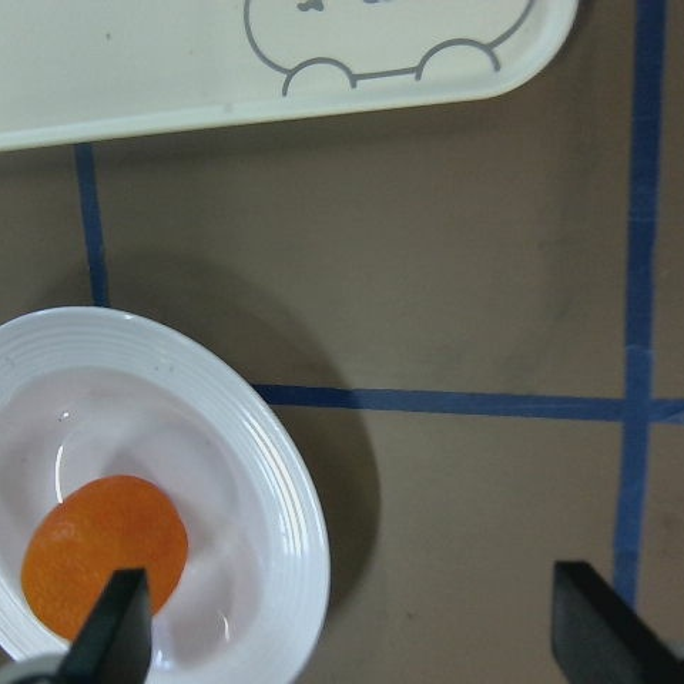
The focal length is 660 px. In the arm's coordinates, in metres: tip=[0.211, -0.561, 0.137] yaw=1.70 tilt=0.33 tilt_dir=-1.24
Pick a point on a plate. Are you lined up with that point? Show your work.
Plate: pixel (74, 395)
Spot straight below the gripper: (427, 414)
Error right in the image ≈ -0.172 m
Error up in the image ≈ 0.003 m
Image right, in the arm's axes = (cos(yaw), sin(yaw)) = (cos(1.70), sin(1.70)) = (-0.129, 0.992)
Image up, in the arm's axes = (-sin(yaw), cos(yaw)) = (-0.992, -0.129)
Move = error right × image right + error up × image up = -0.172 × (-0.129, 0.992) + 0.003 × (-0.992, -0.129) = (0.019, -0.171) m
New position = tip + move = (0.211, -0.561) + (0.019, -0.171) = (0.230, -0.732) m
Length of the move = √(0.019² + (-0.171)²) = 0.172 m
Lined up (within 0.02 m)? 0.172 ≥ 0.02, so no
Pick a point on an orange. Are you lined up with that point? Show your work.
Orange: pixel (118, 523)
Spot straight below the gripper: (427, 414)
Error right in the image ≈ -0.131 m
Error up in the image ≈ -0.046 m
Image right, in the arm's axes = (cos(yaw), sin(yaw)) = (cos(1.70), sin(1.70)) = (-0.129, 0.992)
Image up, in the arm's axes = (-sin(yaw), cos(yaw)) = (-0.992, -0.129)
Move = error right × image right + error up × image up = -0.131 × (-0.129, 0.992) + (-0.046) × (-0.992, -0.129) = (0.063, -0.124) m
New position = tip + move = (0.211, -0.561) + (0.063, -0.124) = (0.274, -0.685) m
Length of the move = √(0.063² + (-0.124)²) = 0.139 m
Lined up (within 0.02 m)? 0.139 ≥ 0.02, so no
